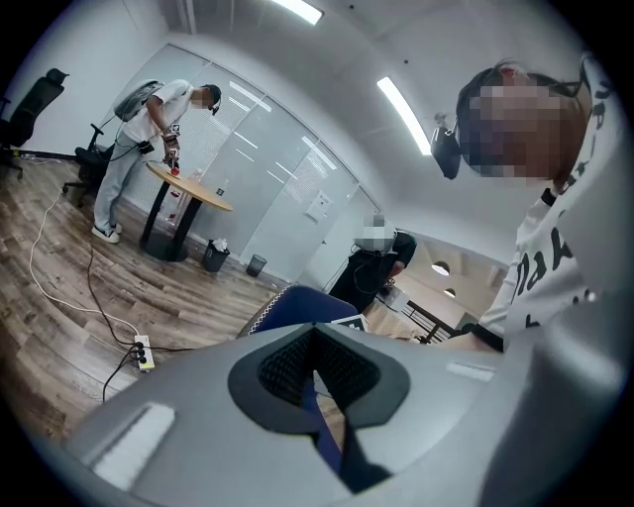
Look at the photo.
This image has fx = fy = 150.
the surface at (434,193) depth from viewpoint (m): 2.577
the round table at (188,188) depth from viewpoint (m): 0.938
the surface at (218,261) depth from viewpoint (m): 1.501
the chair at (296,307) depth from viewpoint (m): 0.328
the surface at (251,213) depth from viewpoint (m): 2.086
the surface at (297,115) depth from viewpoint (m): 1.827
